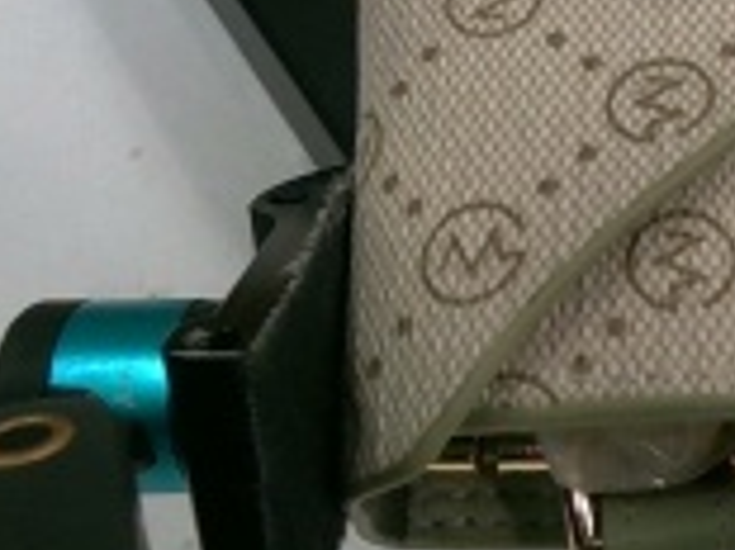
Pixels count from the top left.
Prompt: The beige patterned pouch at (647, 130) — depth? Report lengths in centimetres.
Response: 8.7 centimetres

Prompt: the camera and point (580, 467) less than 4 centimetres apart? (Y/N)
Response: N

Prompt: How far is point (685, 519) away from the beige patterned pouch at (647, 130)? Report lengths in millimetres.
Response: 34 millimetres

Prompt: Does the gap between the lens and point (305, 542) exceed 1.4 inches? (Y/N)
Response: Y

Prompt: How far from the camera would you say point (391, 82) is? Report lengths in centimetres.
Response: 9.8 centimetres

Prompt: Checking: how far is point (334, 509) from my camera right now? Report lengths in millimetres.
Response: 93 millimetres

